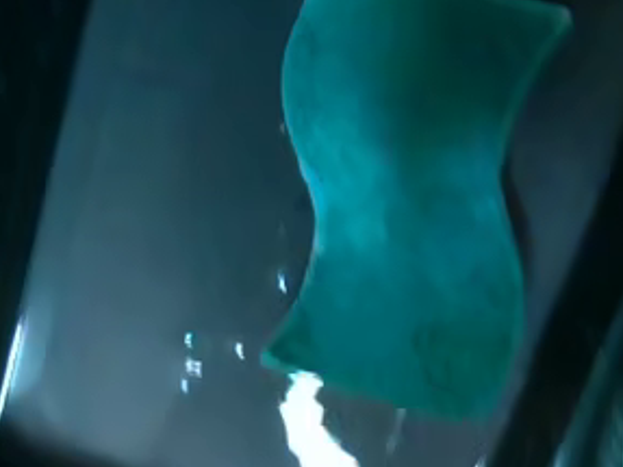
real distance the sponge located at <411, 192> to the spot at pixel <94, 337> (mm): 125
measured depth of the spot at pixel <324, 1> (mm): 189
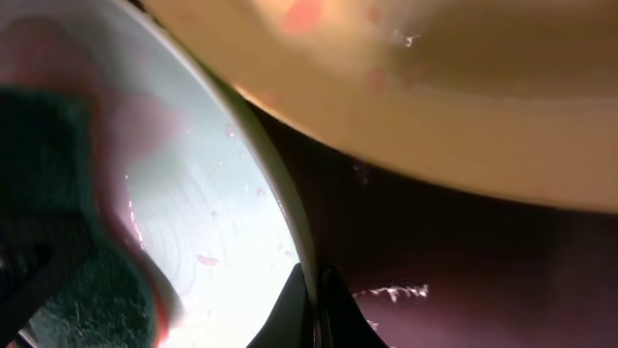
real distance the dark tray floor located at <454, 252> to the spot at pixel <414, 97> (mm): 43
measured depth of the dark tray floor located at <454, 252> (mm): 83
